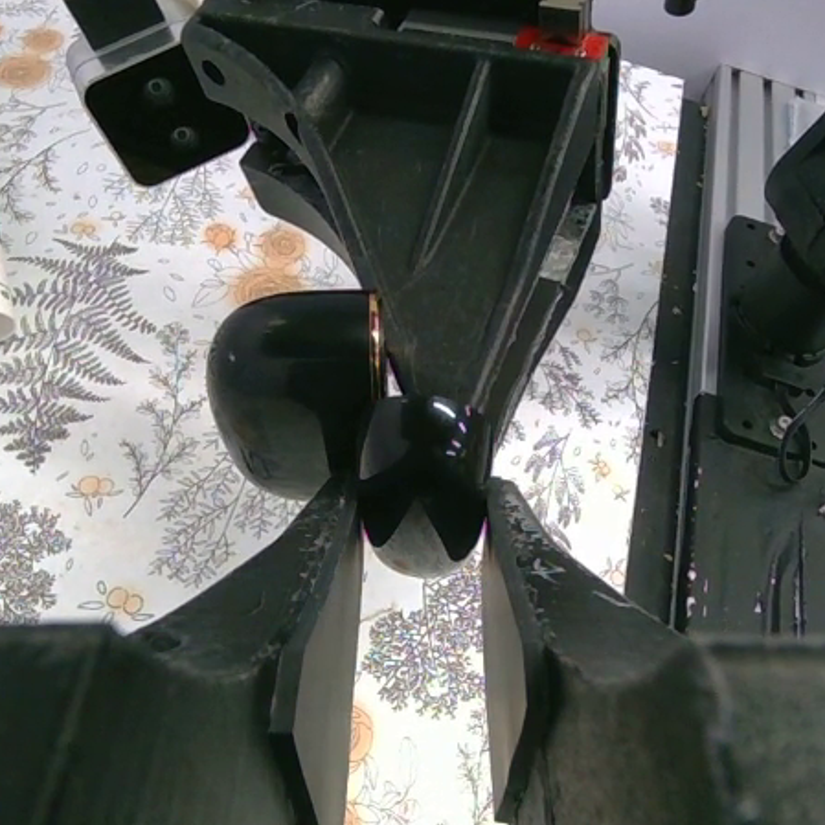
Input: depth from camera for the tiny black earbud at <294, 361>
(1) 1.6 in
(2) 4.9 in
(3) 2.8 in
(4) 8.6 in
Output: 2
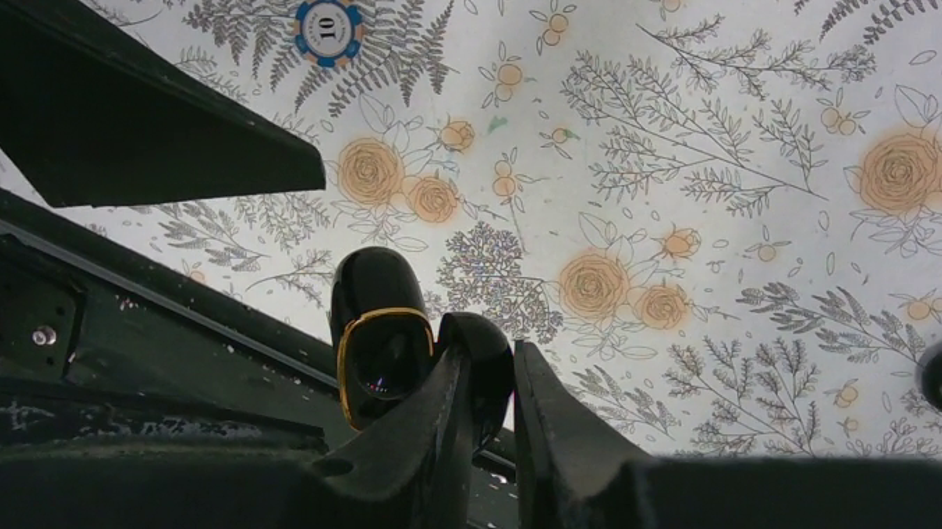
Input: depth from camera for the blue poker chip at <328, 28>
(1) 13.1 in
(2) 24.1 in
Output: 1
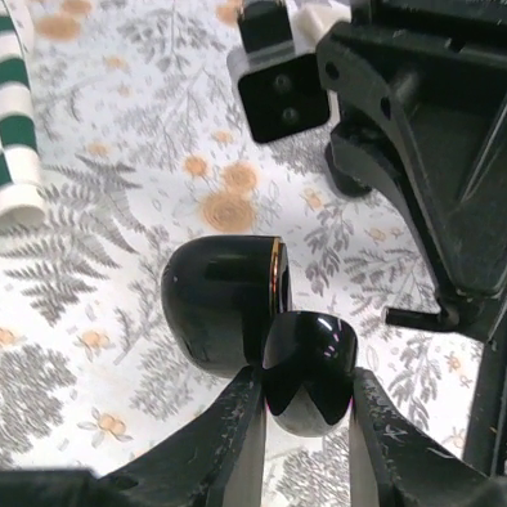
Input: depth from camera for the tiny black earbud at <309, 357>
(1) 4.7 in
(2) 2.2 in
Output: 1
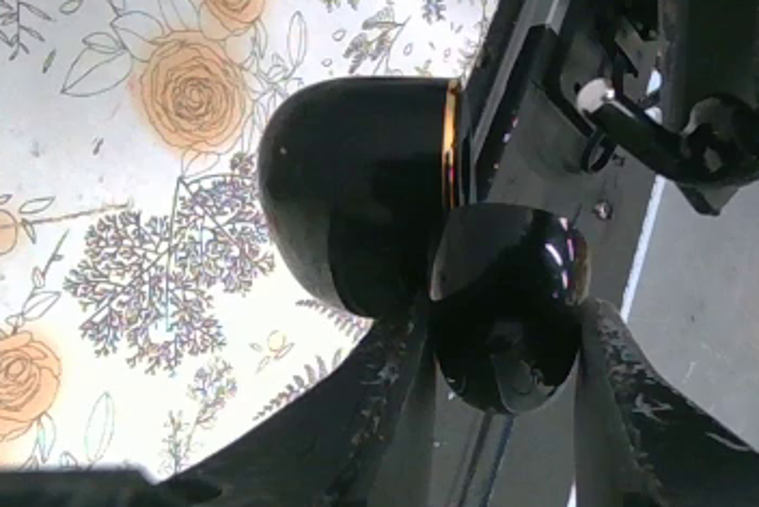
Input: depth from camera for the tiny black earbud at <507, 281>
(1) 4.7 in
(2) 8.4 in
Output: 1
